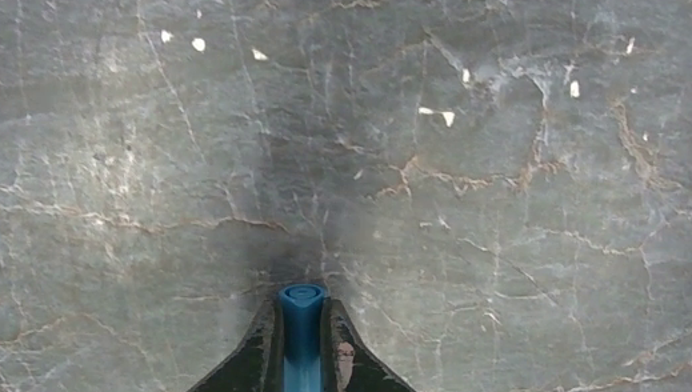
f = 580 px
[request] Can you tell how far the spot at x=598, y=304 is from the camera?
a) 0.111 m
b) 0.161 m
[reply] b
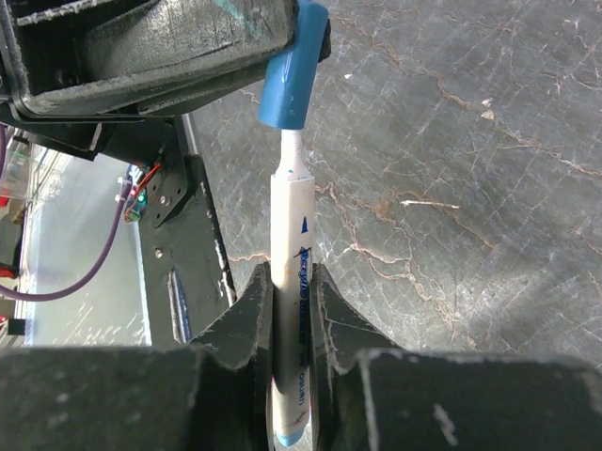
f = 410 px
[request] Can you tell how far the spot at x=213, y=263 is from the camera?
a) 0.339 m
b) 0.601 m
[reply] a
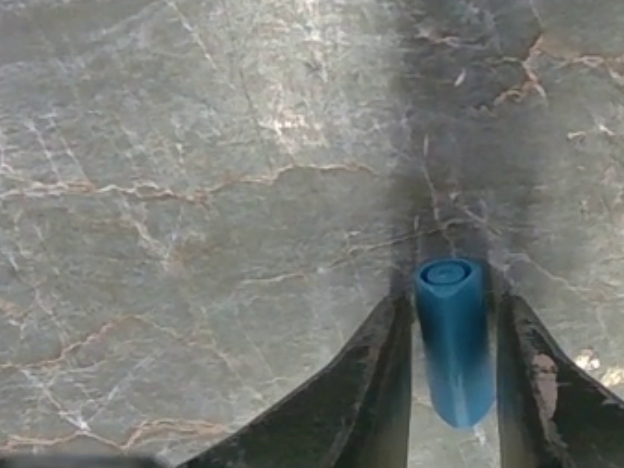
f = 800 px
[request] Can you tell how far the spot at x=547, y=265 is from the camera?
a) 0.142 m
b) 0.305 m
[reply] a
